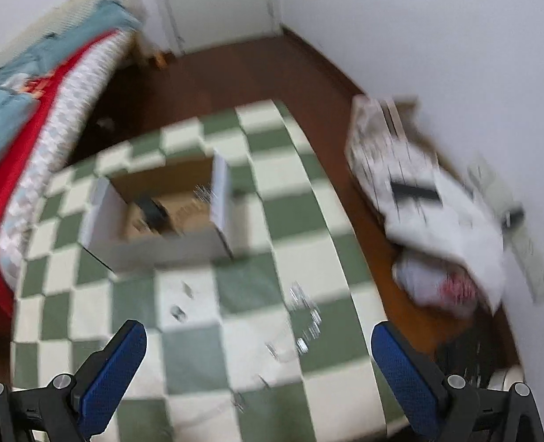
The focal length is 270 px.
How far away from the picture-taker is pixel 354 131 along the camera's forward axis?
2.478ft

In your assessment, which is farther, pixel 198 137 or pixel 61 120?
pixel 61 120

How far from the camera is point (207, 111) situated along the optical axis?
130.7 centimetres

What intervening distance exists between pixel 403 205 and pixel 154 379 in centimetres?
66.6

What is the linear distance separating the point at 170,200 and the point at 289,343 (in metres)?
0.265

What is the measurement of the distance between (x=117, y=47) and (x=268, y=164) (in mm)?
1441

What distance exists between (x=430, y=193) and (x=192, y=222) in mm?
632

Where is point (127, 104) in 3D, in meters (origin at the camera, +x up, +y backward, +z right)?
(0.794, -1.503, -0.939)

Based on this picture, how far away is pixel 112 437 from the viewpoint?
0.661 feet

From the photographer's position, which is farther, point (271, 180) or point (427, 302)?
point (427, 302)

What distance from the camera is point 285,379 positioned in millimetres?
246

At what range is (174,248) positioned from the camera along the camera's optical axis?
11.65 inches

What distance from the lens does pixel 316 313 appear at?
285 millimetres

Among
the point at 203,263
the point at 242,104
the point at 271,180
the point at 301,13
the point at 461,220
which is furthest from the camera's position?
the point at 301,13

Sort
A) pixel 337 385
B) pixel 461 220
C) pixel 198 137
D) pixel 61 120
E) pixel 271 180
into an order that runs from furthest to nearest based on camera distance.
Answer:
pixel 61 120
pixel 461 220
pixel 198 137
pixel 271 180
pixel 337 385

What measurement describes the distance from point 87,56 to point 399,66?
1.474 metres

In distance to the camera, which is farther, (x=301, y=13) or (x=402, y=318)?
(x=301, y=13)

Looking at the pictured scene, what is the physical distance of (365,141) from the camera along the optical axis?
0.755 metres

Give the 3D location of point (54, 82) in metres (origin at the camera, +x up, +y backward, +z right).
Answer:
(0.655, -0.808, -0.954)

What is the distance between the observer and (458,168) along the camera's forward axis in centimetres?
71.0

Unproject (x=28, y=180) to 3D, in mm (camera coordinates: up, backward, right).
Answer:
(121, -474, -608)

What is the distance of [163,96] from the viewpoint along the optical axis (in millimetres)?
1481

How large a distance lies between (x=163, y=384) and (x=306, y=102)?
133.6 cm
